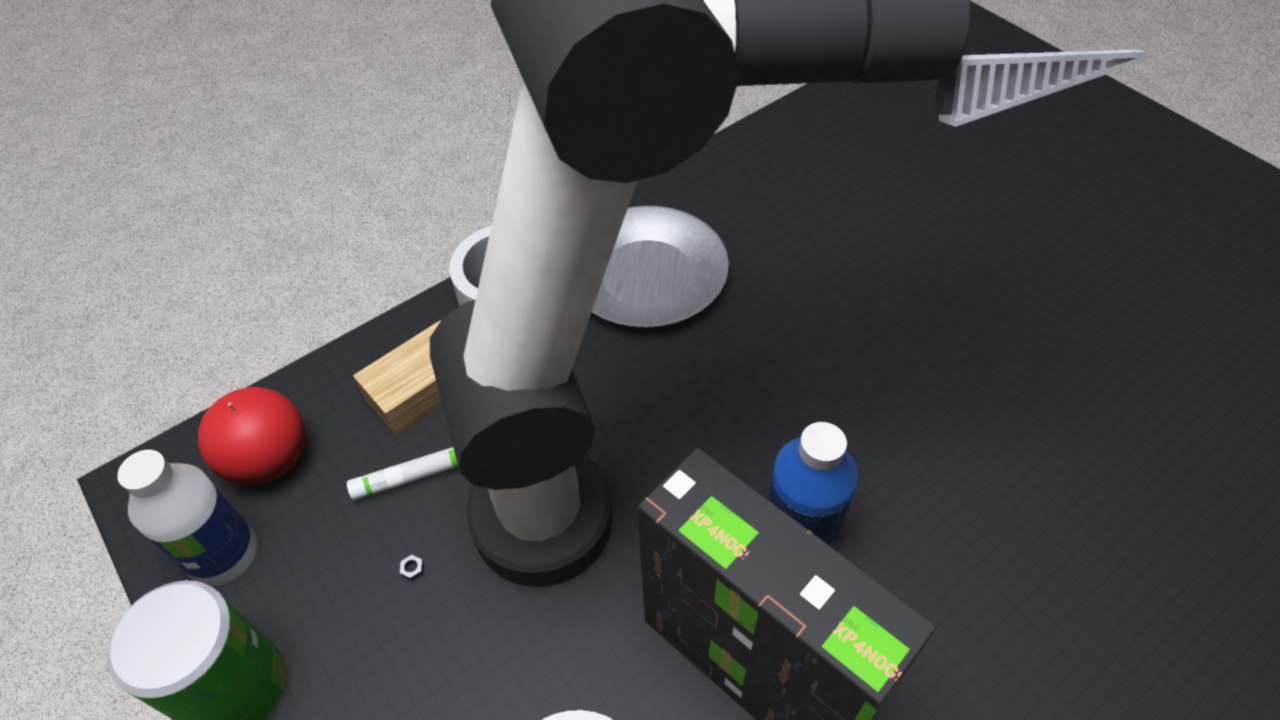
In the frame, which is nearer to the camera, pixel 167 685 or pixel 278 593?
pixel 167 685

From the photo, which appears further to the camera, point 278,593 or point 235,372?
point 235,372

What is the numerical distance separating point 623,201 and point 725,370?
1.261 ft

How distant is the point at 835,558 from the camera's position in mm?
488

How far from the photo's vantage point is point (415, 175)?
2.09 metres

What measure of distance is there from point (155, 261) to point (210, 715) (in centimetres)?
164.3

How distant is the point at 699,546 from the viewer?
0.49 m

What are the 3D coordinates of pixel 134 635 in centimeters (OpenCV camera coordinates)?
(-31.5, 17.2, 55.2)

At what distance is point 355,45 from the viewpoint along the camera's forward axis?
7.912 feet

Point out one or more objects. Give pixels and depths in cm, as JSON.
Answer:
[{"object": "marker", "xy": [402, 474], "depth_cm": 72.4}, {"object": "box", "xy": [768, 602], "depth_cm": 47.4}]

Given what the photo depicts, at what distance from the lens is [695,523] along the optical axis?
0.50m

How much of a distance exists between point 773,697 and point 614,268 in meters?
0.45

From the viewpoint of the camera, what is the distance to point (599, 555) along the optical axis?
0.69 m

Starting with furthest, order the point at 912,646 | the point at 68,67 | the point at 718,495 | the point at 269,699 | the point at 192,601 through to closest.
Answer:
1. the point at 68,67
2. the point at 269,699
3. the point at 192,601
4. the point at 718,495
5. the point at 912,646

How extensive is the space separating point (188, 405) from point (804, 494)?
1482 millimetres

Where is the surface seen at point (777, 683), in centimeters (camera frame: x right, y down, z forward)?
(8.3, 19.5, 53.4)

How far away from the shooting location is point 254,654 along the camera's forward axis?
23.28 inches

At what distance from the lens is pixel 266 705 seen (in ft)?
2.02
